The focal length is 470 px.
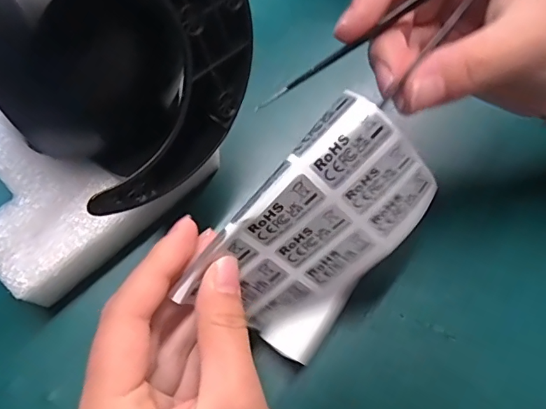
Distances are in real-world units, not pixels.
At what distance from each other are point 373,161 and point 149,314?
98mm

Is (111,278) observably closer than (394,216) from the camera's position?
No

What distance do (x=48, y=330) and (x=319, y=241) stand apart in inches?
6.13

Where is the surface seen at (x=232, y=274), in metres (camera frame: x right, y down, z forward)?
(-0.016, 0.027, 0.184)

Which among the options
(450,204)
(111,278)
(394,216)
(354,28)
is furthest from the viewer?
(450,204)

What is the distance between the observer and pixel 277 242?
0.19 meters

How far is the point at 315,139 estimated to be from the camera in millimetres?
177

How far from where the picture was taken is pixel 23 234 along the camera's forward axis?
0.743 ft

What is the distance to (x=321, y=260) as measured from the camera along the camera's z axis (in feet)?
0.65

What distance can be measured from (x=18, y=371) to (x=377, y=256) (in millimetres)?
188

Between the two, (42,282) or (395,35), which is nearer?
(395,35)

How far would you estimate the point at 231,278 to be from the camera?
0.601 feet

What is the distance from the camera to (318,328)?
222 mm

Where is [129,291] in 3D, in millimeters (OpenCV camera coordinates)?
(-49, 30, 162)

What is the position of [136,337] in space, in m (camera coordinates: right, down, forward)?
(-0.045, 0.044, 0.156)

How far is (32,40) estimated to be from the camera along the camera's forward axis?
0.19 m

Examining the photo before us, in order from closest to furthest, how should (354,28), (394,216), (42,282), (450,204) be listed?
(354,28) → (394,216) → (42,282) → (450,204)

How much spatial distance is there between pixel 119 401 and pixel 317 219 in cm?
9.5

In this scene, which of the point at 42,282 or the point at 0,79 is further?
the point at 42,282

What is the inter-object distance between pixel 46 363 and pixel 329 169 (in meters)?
0.18

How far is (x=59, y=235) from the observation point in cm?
22.7

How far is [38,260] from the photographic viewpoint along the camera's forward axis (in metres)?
0.22
